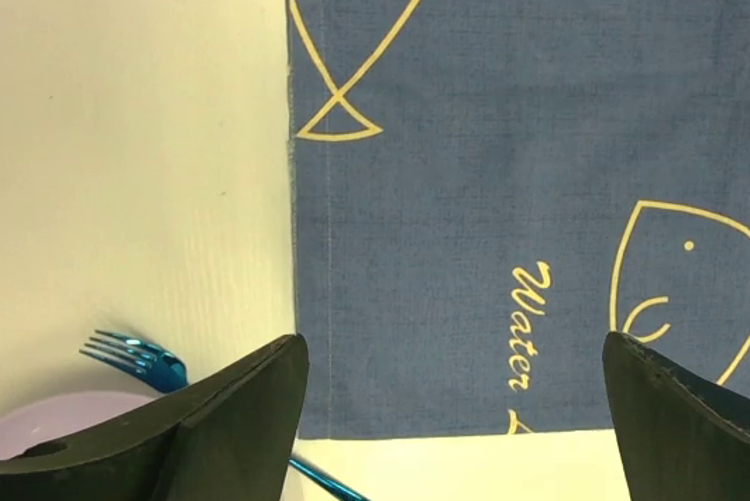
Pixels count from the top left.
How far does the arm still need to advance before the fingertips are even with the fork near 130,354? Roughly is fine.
roughly 9 centimeters

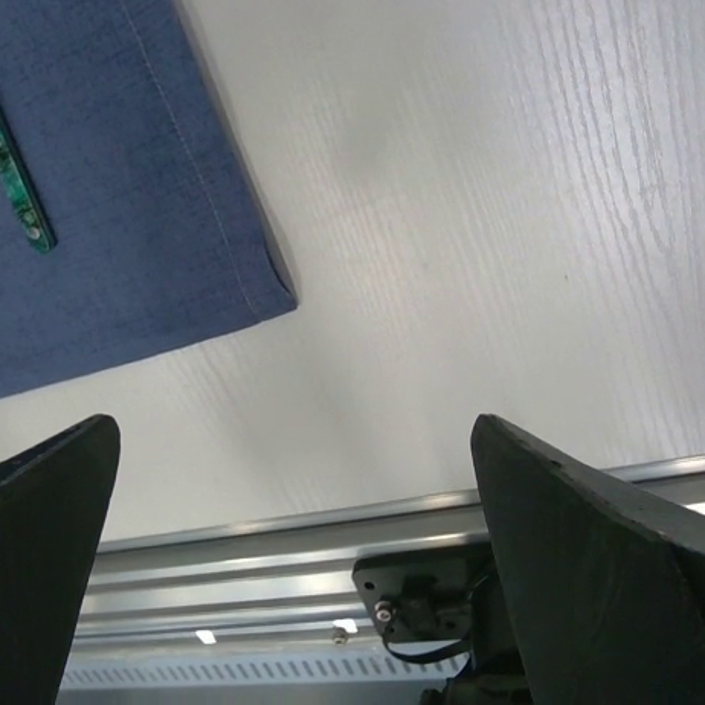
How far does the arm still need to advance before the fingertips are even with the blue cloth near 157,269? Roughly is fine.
roughly 15 centimeters

